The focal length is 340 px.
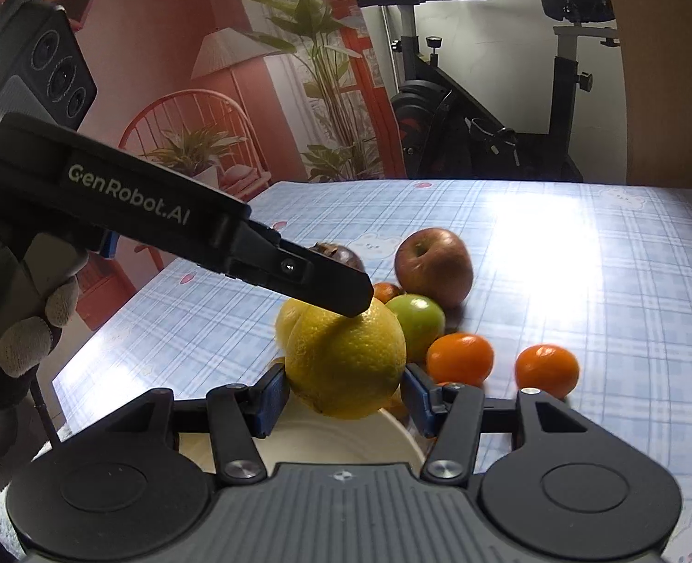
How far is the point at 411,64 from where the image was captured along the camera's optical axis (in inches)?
40.57

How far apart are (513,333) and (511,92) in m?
1.216

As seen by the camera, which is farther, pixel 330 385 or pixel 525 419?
pixel 330 385

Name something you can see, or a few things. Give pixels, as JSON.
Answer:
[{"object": "white bowl", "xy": [327, 437]}]

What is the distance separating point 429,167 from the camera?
124.7 centimetres

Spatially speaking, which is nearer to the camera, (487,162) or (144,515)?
(144,515)

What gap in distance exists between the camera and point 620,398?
159mm

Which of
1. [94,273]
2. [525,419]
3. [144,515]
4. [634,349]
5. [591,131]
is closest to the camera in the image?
[144,515]

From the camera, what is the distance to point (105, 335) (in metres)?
0.430

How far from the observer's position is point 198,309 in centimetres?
40.0

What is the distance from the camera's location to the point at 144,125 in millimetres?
735

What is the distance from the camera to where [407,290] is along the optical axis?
26.5cm

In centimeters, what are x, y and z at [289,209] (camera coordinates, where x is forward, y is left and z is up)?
(57.4, 9.6, 12.3)

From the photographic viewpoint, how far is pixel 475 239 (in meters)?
0.347

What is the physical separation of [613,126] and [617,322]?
1060mm

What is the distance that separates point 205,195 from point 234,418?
0.054 metres

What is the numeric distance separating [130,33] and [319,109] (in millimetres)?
636

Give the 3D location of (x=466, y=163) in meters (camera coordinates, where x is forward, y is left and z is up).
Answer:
(1.108, -0.423, 0.412)
